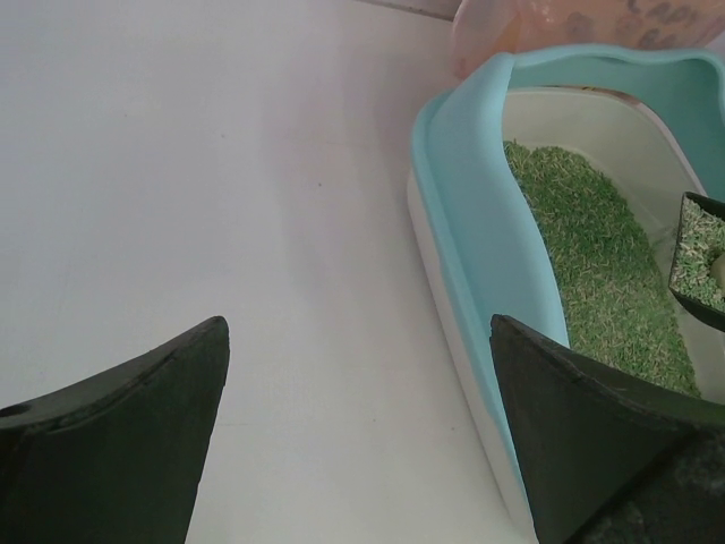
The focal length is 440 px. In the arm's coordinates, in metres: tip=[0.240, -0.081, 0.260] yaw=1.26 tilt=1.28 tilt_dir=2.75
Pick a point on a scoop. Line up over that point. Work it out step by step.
Scoop: at (699, 255)
Going straight down, the gripper lands at: (289, 406)
Error right in the image ≈ 0.279 m
Error up in the image ≈ 0.094 m
Image right, in the arm's axes = (cos(yaw), sin(yaw)) = (cos(1.26), sin(1.26)) = (0.306, 0.952)
Image up, in the arm's axes = (-sin(yaw), cos(yaw)) = (-0.952, 0.306)
Move = error right * image right + error up * image up = 0.279 * (0.306, 0.952) + 0.094 * (-0.952, 0.306) = (-0.004, 0.294) m
Goal = tip + move = (0.240, -0.081) + (-0.004, 0.294) = (0.236, 0.213) m
Distance to move = sqrt((-0.004)^2 + 0.294^2) = 0.294 m
Lined up before moving (within 0.02 m)? 0.294 >= 0.02, so no
